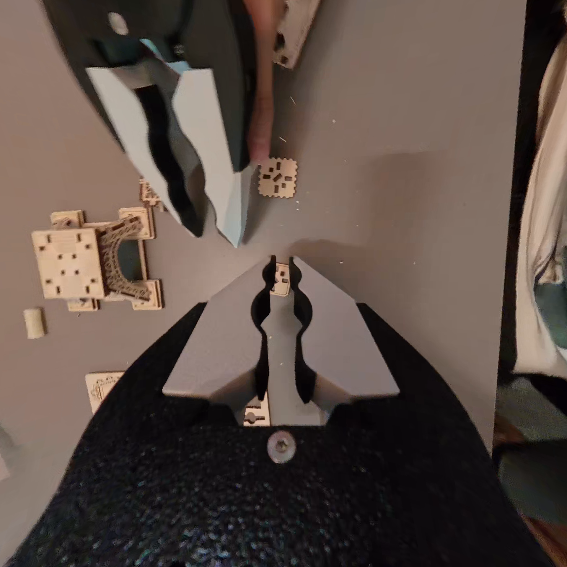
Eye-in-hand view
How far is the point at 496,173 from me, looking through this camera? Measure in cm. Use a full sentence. From the lens, the point at 496,173 is about 16.8 cm away.
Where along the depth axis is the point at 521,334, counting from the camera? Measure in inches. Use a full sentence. Measured from the camera, the point at 521,334 is 9.3 in away.
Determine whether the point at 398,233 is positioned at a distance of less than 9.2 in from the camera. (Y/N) Y
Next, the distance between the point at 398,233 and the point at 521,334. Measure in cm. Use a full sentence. Taking depth into account, the point at 398,233 and the point at 521,334 are 18.1 cm apart.
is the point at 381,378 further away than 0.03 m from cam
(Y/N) Y
